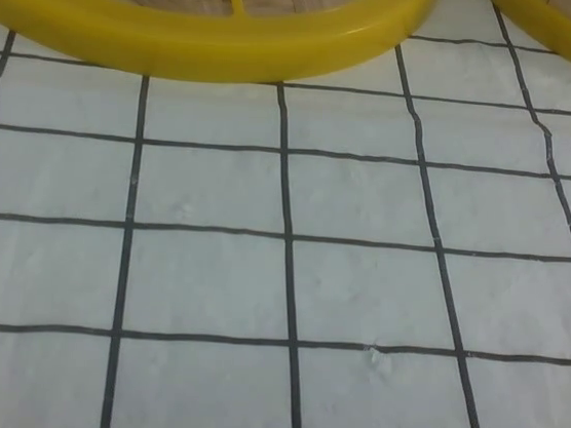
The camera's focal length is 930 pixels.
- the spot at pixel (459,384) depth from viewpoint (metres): 0.256
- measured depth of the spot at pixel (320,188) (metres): 0.303
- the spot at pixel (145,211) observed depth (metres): 0.283
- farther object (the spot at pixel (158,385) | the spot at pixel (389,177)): spot at pixel (389,177)
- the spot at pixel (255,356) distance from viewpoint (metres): 0.251
